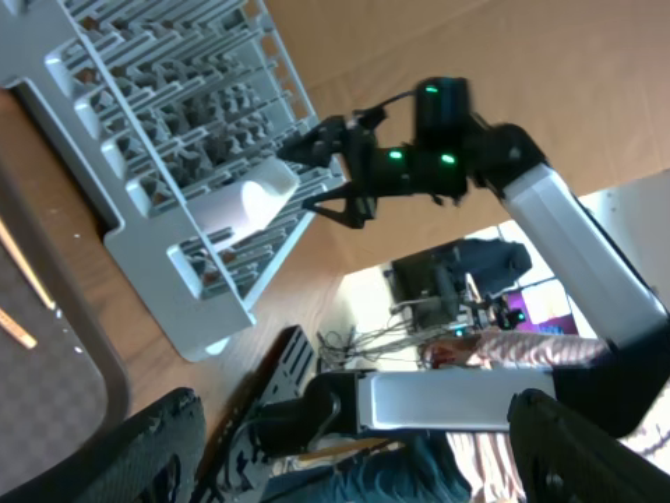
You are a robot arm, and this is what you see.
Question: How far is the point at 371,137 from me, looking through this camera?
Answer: 53.4 centimeters.

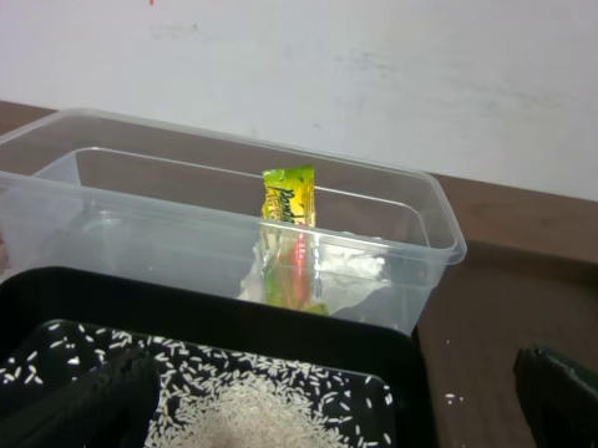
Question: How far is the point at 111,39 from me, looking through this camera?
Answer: 53.8 centimeters.

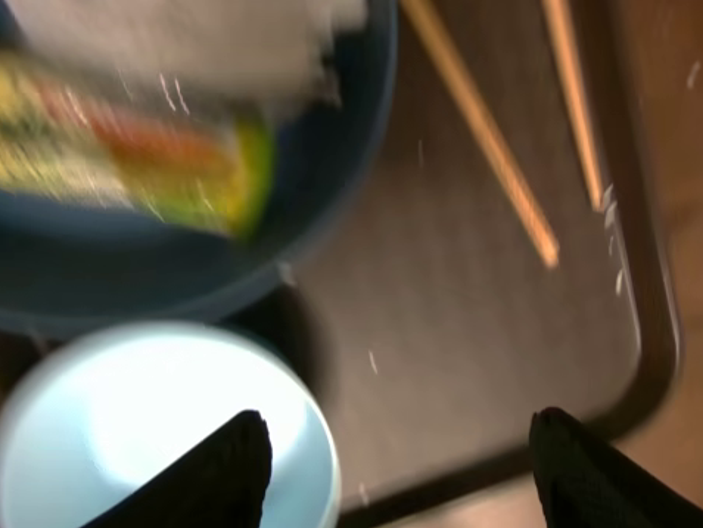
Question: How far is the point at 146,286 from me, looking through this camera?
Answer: 18.5 centimeters.

